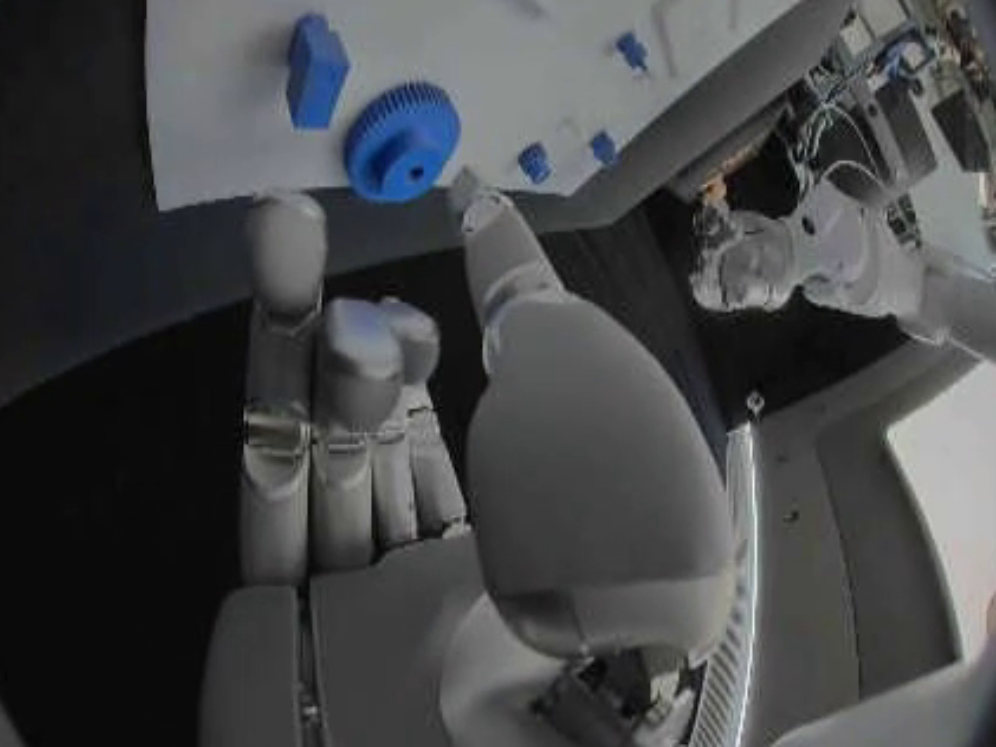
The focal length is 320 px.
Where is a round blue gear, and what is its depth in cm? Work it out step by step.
Position in the image: (398, 147)
Edge pixels: (403, 86), (403, 202)
Size in pixels = 202 - 86 = 116 px
Actual size ≈ 4.8 cm
Depth = focal length * actual size / size in pixels = 320 * 4.8 / 116 = 13.2 cm
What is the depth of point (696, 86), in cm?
25.2
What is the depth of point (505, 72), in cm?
14.3
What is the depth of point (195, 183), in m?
0.096
